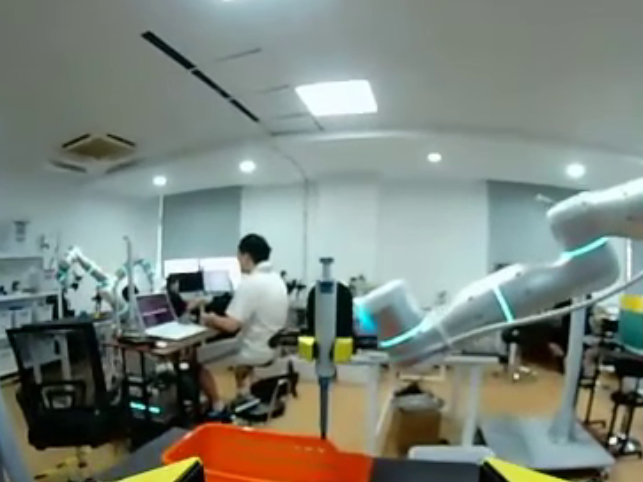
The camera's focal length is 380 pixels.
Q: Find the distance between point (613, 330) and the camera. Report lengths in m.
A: about 2.86m
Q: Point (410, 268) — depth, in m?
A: about 5.20m
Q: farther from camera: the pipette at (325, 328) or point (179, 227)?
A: point (179, 227)
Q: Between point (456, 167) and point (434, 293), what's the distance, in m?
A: about 1.78m
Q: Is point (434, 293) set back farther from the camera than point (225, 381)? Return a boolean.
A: true
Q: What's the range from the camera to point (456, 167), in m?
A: about 4.68m
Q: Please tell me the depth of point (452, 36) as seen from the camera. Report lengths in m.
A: about 2.10m
